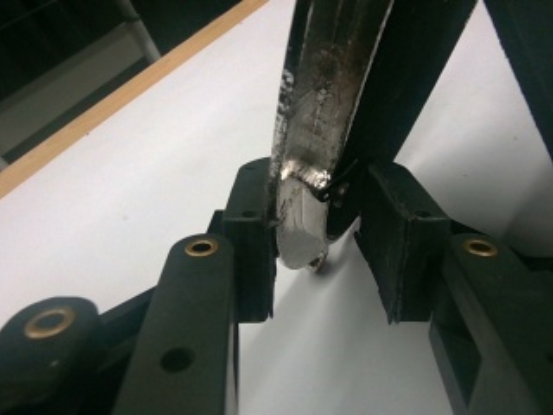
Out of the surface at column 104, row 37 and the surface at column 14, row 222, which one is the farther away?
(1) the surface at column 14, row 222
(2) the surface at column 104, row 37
(2)
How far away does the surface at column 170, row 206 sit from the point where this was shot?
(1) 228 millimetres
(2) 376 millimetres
(1)
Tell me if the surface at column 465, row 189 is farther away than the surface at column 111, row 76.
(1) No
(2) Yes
(1)
